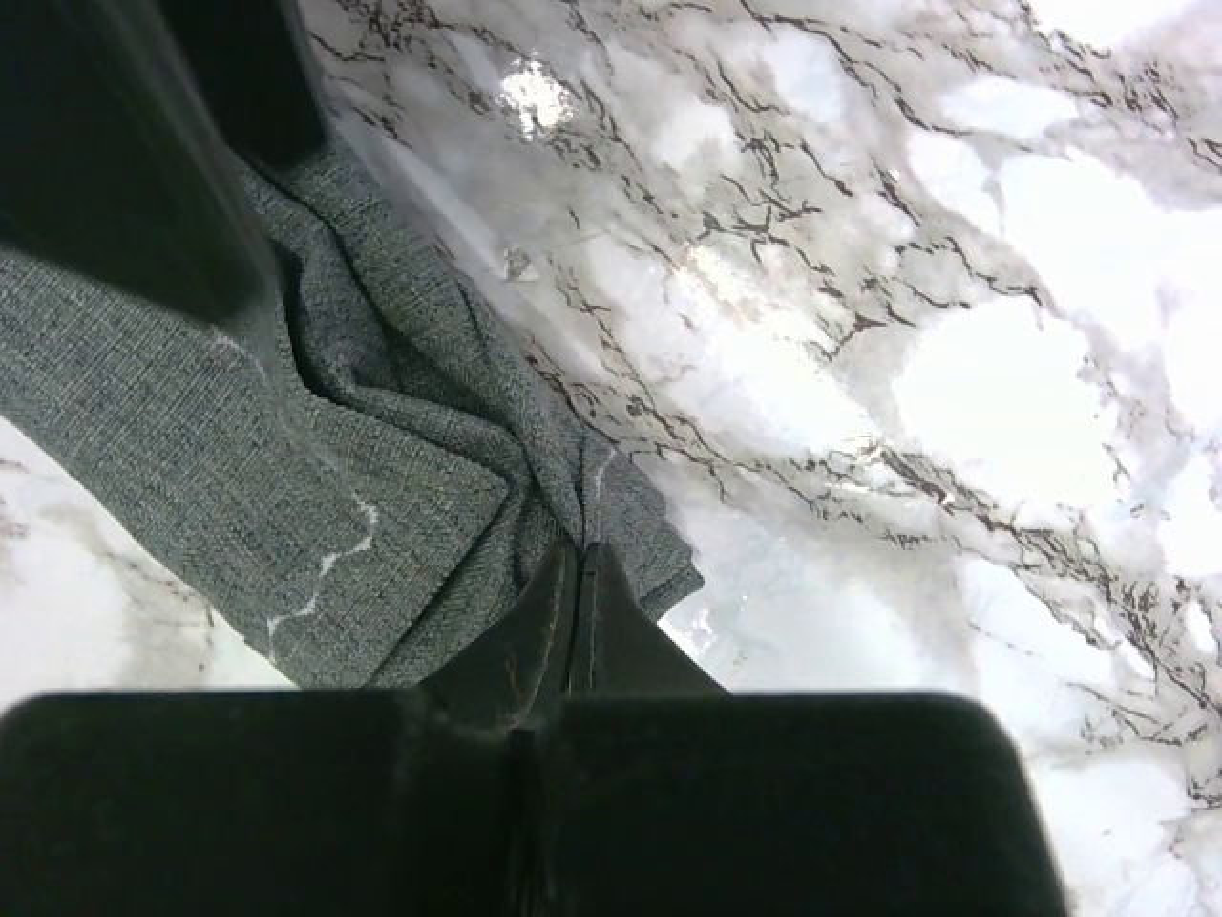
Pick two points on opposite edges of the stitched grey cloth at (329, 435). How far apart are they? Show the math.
True size ≈ 8.7 cm
Edge pixels: (178, 572), (480, 300)
Size in the image = √((480 − 178)² + (572 − 300)²) = 406 px
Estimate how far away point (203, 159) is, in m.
0.076
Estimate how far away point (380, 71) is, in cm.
15.2
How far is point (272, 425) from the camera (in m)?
0.153
